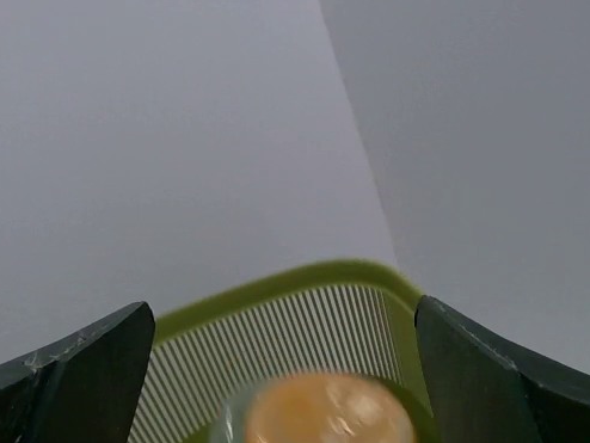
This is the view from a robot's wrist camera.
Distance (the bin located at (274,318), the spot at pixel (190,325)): 6.6 centimeters
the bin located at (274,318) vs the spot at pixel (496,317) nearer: the bin located at (274,318)
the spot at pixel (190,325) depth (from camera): 36.9 centimeters
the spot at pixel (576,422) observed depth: 6.0 centimeters
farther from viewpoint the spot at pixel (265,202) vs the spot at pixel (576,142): the spot at pixel (265,202)
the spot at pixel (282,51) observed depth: 50.4 centimeters
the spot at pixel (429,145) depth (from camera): 50.5 centimeters
